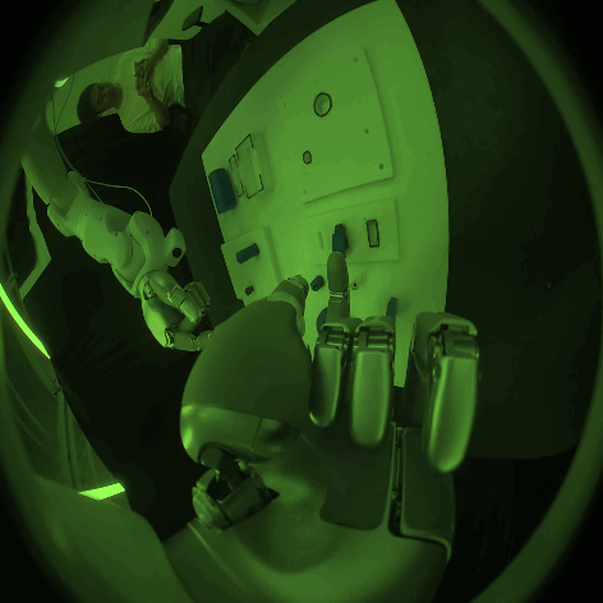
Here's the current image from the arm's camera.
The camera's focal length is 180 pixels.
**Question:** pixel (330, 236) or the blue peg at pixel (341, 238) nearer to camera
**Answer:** blue peg at pixel (341, 238)

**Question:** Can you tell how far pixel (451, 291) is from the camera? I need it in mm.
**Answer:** 132

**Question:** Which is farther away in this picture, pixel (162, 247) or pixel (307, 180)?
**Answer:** pixel (162, 247)

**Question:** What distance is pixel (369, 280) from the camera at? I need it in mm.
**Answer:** 185

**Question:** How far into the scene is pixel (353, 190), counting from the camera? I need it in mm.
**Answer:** 156

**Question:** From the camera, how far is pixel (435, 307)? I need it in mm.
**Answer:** 148

